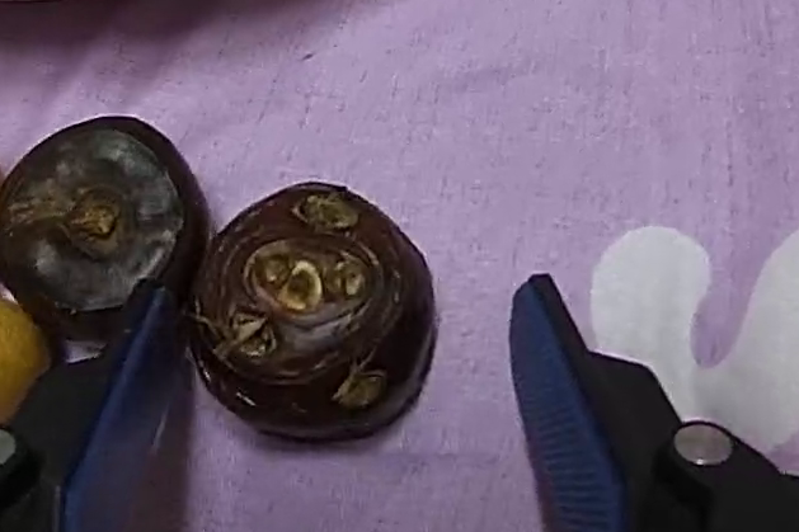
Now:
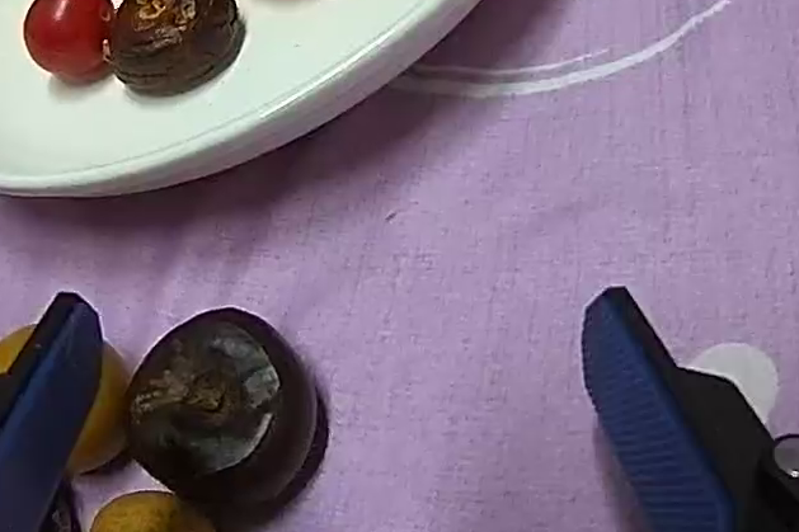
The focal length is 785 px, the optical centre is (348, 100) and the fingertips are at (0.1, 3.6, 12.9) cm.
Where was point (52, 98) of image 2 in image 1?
out of view
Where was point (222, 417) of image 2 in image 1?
[112, 244]
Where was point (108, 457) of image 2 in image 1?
out of view
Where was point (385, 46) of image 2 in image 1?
out of view
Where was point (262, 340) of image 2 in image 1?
[163, 159]
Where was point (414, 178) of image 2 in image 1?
[338, 22]
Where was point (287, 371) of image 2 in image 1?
[184, 199]
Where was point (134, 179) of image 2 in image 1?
out of view
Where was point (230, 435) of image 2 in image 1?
[118, 266]
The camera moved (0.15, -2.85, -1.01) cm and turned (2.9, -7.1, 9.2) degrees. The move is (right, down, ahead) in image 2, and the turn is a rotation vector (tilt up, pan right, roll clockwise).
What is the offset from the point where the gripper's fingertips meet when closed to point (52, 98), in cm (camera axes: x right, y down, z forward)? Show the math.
Same point in image 1: out of view, so can't triangulate
Estimated depth ≈ 24.8 cm
Right of the camera ≈ -9.9 cm
Down from the camera ≈ -0.1 cm
Offset = (right, down, depth) - fingertips = (-9.9, -0.1, 24.8) - (0.1, 3.6, 12.9) = (-10.0, -3.7, 11.9) cm
Between the fingers? no
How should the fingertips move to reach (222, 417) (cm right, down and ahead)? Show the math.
Same point in image 1: (112, 244)
Lens distortion: too large to triangulate
Estimated depth ≈ 13.7 cm
Right of the camera ≈ -2.4 cm
Down from the camera ≈ 5.9 cm
Offset = (right, down, depth) - fingertips = (-2.4, 5.9, 13.7) - (0.1, 3.6, 12.9) = (-2.5, 2.3, 0.8) cm
Between the fingers? no
